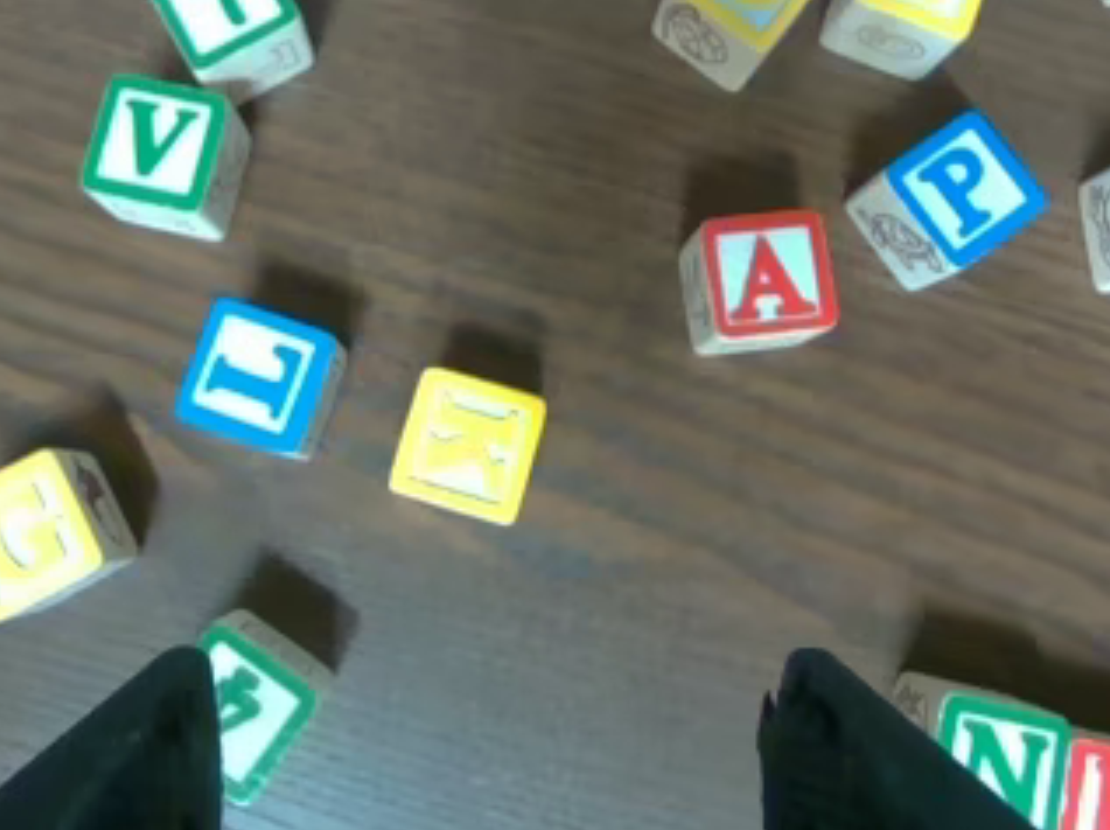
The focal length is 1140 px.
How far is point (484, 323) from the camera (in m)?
0.30
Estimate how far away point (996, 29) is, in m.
0.31
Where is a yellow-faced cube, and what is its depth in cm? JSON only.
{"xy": [36, 534], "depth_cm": 25.7}
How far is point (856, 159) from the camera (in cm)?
30.6
